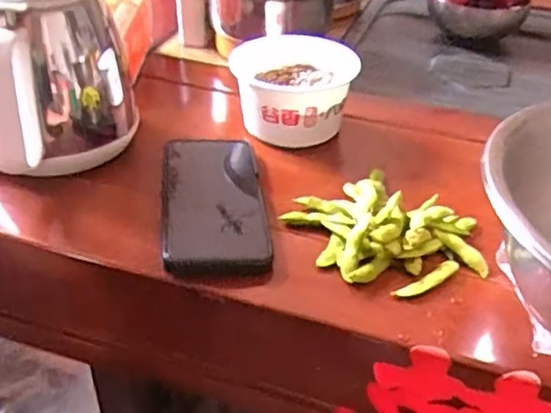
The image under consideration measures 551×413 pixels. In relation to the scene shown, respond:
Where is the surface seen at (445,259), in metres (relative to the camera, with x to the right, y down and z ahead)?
(0.123, 0.038, 0.457)

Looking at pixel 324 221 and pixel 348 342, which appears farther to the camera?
pixel 324 221

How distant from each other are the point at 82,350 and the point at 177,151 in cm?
19.1

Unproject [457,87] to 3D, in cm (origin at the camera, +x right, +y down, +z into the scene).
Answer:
(20.6, -13.4, 70.4)

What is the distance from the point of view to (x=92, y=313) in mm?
514

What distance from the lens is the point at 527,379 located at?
1.256ft

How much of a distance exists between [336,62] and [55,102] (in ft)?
0.88

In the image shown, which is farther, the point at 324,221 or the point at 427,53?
the point at 427,53

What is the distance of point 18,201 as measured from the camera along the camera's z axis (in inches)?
20.45

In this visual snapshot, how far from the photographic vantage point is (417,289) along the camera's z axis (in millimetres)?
439

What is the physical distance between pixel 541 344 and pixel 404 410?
4.46 inches

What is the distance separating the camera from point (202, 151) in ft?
1.94

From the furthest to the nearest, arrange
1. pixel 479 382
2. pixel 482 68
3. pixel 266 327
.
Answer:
1. pixel 482 68
2. pixel 266 327
3. pixel 479 382

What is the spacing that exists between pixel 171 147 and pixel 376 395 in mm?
275

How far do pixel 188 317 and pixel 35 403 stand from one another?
2.553 feet

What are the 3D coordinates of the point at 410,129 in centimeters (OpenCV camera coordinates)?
(13.7, -7.9, 63.7)

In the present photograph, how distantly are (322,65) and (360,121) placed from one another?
67mm

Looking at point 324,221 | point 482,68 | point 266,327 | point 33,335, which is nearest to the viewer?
point 266,327

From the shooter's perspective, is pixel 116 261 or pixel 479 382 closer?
pixel 479 382

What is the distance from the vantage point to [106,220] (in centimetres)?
49.5

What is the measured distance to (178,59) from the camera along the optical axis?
0.73 m

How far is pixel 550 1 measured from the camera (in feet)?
2.96

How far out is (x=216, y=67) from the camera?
2.367ft
